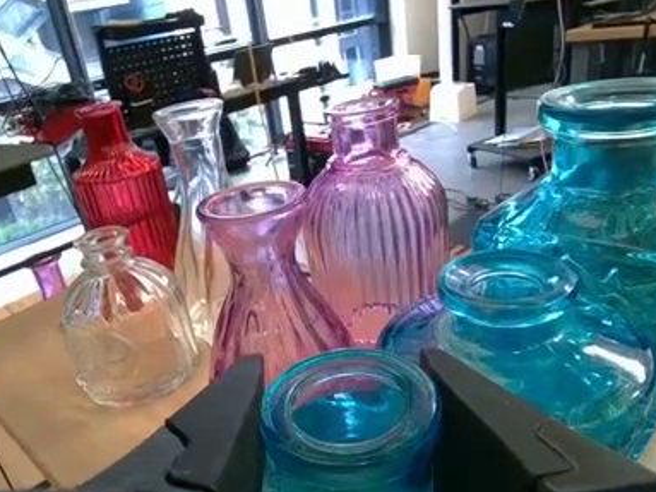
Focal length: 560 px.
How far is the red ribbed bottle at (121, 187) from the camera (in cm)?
37.1
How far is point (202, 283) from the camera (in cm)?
30.6
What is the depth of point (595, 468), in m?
0.063
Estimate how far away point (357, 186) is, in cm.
21.6
